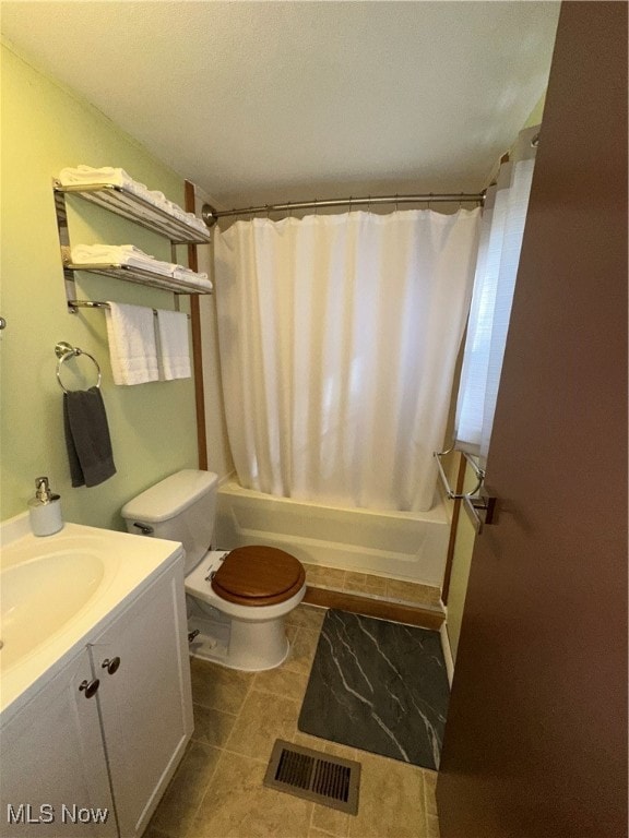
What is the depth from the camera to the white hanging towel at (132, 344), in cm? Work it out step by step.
Edges: (127, 304), (134, 386)
True size across the view: about 30.5 cm
Size in the image = sqrt((134 - 127)^2 + (386 - 304)^2) = 82 px
Focal length: about 330 px
Distance from the camera = focal length * true size / size in the image = 330 * 30.5 / 82 = 122.7 cm
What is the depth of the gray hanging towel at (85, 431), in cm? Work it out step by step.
Edges: (81, 390), (95, 486)
True size across the view: about 32.5 cm
Size in the image = sqrt((95 - 81)^2 + (486 - 390)^2) = 97 px
Distance from the camera = focal length * true size / size in the image = 330 * 32.5 / 97 = 110.6 cm
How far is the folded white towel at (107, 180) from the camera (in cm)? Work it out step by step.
Edges: (56, 180), (145, 185)
True size across the view: about 27.6 cm
Size in the image = sqrt((145 - 56)^2 + (185 - 180)^2) = 89 px
Distance from the camera = focal length * true size / size in the image = 330 * 27.6 / 89 = 102.3 cm
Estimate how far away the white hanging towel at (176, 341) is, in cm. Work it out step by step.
Edges: (171, 311), (175, 380)
True size across the view: about 30.4 cm
Size in the image = sqrt((175 - 171)^2 + (380 - 311)^2) = 69 px
Distance from the camera = focal length * true size / size in the image = 330 * 30.4 / 69 = 145.4 cm
